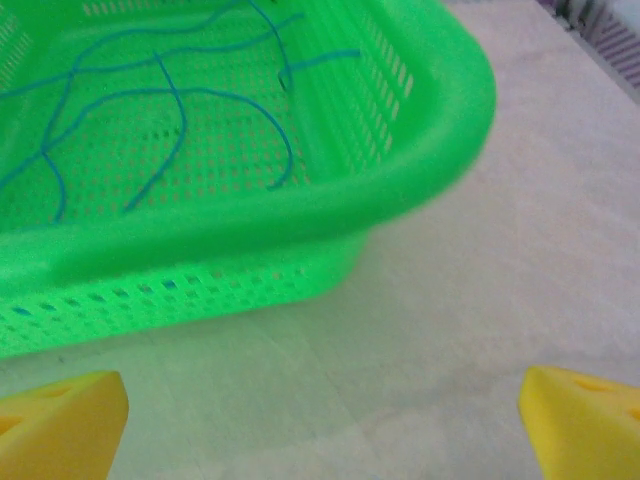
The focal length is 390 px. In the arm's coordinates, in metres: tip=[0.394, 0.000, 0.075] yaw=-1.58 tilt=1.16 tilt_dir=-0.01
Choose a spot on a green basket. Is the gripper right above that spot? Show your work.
Green basket: at (385, 125)
Where the gripper would land: (324, 450)
Error right in the picture ≈ 0.027 m
Error up in the picture ≈ 0.104 m
Picture right, in the arm's axes = (cos(yaw), sin(yaw)) = (cos(-1.58), sin(-1.58)) = (-0.009, -1.000)
Picture up, in the arm's axes = (-sin(yaw), cos(yaw)) = (1.000, -0.009)
Move = error right × picture right + error up × picture up = 0.027 × (-0.009, -1.000) + 0.104 × (1.000, -0.009) = (0.104, -0.028) m
New position = tip + move = (0.394, 0.000) + (0.104, -0.028) = (0.498, -0.028) m
Distance to move = √(0.104² + (-0.028)²) = 0.108 m
Lined up (within 0.02 m)? 0.108 ≥ 0.02, so no
